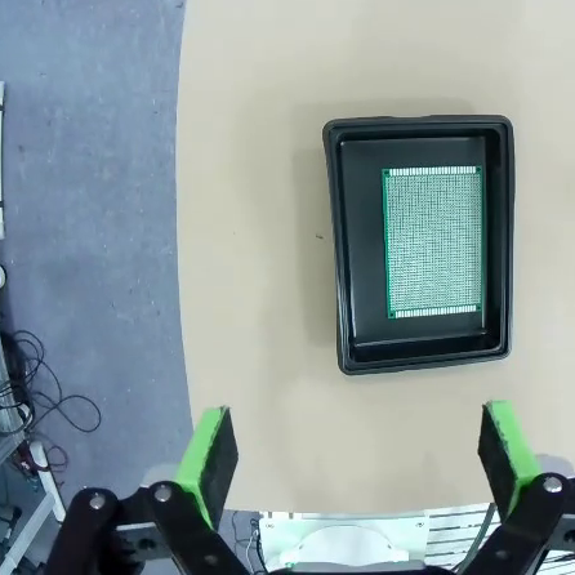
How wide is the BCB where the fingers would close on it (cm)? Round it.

A gripper closing on the BCB needs an opening of about 8 centimeters.

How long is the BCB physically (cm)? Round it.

The longest side of the BCB is approximately 12 centimeters.

